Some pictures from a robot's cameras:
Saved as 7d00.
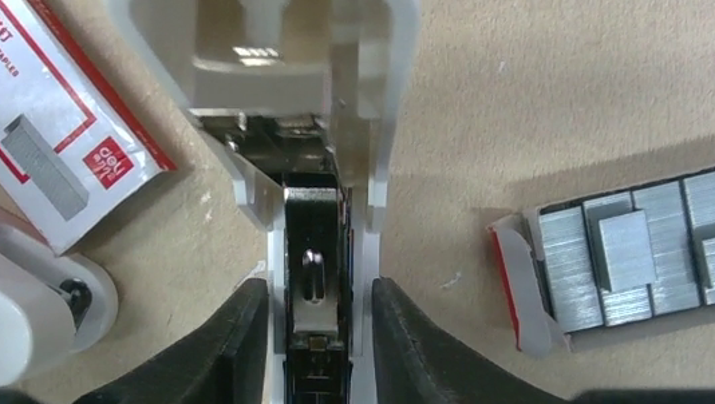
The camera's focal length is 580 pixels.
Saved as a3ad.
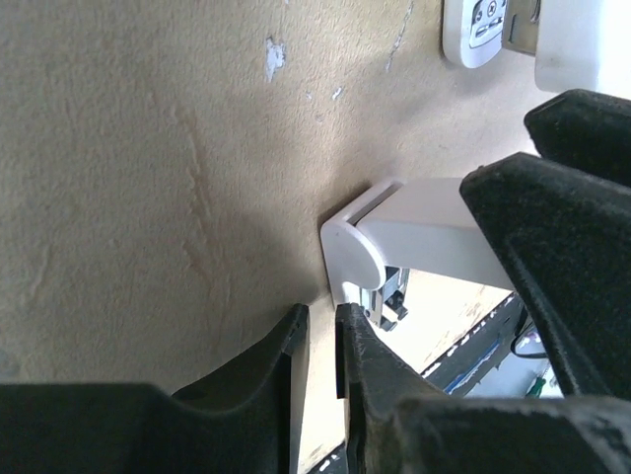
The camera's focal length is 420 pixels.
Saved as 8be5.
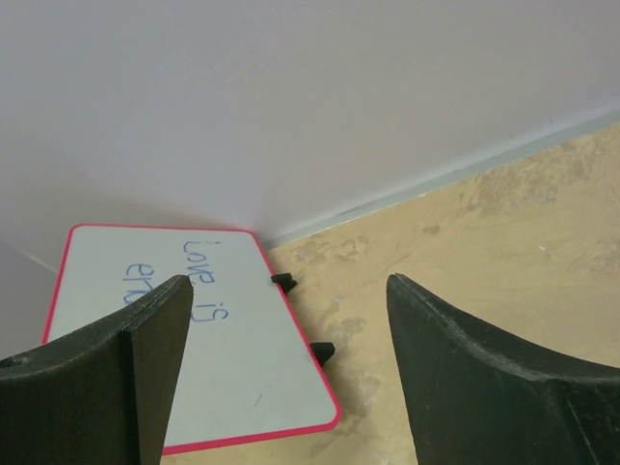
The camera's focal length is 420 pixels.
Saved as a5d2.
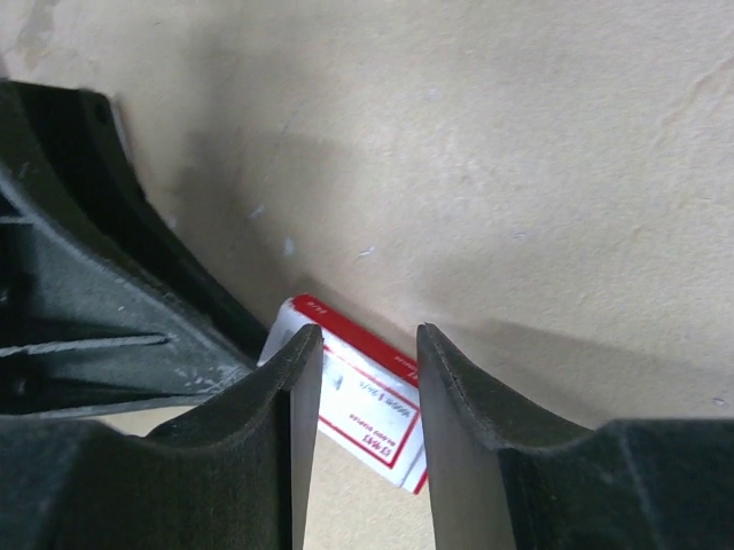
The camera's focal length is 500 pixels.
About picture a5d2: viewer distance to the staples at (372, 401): 0.170 m
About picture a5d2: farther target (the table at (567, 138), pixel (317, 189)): pixel (317, 189)
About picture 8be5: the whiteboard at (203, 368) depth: 0.447 m
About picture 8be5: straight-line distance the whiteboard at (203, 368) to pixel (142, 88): 0.367 m
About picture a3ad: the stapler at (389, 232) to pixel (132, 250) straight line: 0.064 m
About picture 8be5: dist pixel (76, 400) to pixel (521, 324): 0.444 m
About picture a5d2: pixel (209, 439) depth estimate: 0.066 m
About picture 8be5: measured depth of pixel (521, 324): 0.429 m
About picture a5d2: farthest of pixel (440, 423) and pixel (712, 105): pixel (712, 105)
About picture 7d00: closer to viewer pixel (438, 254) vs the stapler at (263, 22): the stapler at (263, 22)
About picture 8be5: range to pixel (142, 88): 0.546 m
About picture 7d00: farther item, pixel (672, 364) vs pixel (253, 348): pixel (672, 364)
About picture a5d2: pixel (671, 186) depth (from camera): 0.134 m
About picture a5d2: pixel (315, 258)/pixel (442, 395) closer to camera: pixel (442, 395)
